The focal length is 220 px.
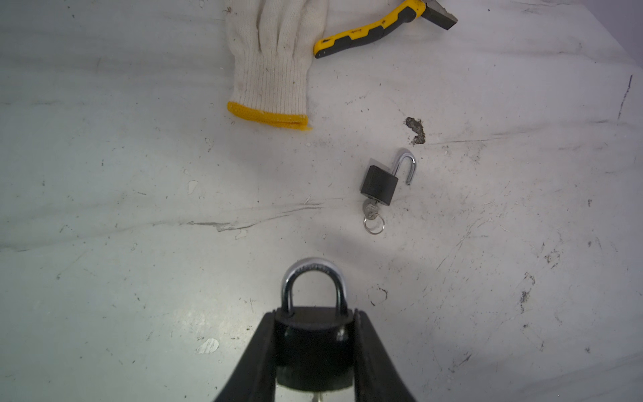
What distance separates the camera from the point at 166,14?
0.182 m

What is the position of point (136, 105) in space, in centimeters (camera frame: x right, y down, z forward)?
(-14.1, -6.8, 17.8)

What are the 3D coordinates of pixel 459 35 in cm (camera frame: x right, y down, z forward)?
(16.4, -17.2, 25.6)

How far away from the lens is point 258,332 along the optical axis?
0.082 meters

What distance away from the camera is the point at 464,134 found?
261 millimetres

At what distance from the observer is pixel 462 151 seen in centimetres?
26.1

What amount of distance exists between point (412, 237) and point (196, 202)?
0.710 ft

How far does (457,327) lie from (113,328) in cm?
34.0

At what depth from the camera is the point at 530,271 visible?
0.294 m

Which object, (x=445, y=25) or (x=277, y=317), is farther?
(x=445, y=25)

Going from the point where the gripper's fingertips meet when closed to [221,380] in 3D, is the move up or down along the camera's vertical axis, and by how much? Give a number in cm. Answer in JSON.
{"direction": "down", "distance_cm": 9.9}

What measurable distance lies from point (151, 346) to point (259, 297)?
0.297 feet

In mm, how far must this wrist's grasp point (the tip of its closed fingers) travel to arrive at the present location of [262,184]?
135

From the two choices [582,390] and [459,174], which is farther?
[582,390]

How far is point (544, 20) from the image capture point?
29.0 cm

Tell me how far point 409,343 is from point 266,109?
0.270 meters

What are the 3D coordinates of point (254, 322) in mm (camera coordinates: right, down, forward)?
(-56, 105, 205)

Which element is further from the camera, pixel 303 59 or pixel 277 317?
pixel 303 59

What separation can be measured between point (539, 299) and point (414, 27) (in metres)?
0.357

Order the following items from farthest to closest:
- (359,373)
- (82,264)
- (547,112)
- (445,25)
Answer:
(547,112) > (445,25) > (82,264) > (359,373)

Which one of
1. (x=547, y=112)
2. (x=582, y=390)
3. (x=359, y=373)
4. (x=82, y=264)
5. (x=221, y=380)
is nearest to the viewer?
(x=359, y=373)

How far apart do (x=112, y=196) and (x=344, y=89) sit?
0.707 feet

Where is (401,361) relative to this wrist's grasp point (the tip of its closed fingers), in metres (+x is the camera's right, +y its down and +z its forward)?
(0.093, 0.115, 0.152)

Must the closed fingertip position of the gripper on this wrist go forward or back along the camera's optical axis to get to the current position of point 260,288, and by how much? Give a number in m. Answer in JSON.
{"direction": "forward", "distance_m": 0.111}

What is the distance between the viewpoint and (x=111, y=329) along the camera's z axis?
0.580 feet

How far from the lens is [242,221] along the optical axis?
0.657 ft

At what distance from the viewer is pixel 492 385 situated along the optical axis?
281mm
